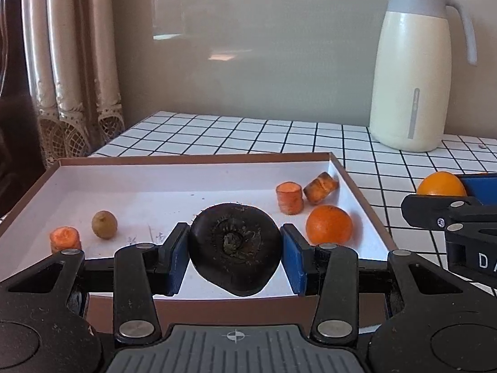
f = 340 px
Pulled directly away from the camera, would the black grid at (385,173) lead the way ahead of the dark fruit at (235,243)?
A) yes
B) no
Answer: A)
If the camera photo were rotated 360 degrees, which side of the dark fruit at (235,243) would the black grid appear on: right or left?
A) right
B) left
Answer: A)
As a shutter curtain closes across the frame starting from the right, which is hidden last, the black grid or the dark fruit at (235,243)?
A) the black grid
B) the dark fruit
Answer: B)
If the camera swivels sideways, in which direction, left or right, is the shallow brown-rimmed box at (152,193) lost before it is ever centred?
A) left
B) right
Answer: B)
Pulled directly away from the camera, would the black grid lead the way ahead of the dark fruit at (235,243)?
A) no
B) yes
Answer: B)
